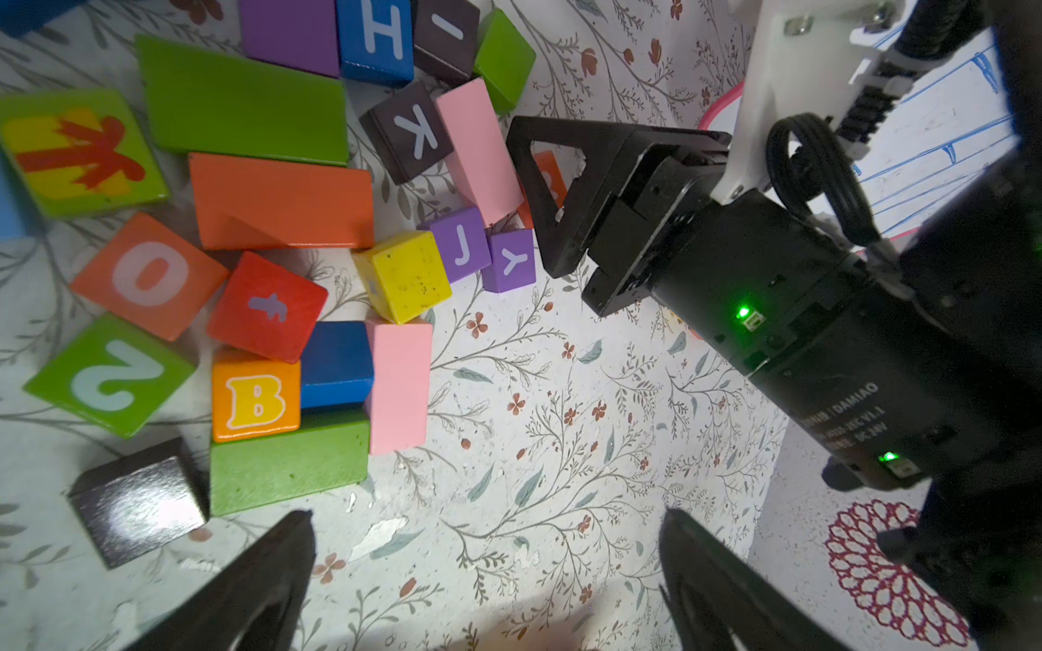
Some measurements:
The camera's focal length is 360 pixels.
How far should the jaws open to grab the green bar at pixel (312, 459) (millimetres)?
28 millimetres.
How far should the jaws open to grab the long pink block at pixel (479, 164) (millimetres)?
31 millimetres.
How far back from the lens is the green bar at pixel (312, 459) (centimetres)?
15.7 centimetres.
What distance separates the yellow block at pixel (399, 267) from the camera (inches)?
6.0 inches.
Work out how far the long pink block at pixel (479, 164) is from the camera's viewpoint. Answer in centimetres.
18.0 centimetres.
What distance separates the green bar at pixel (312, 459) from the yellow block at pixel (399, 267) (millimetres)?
86 millimetres.
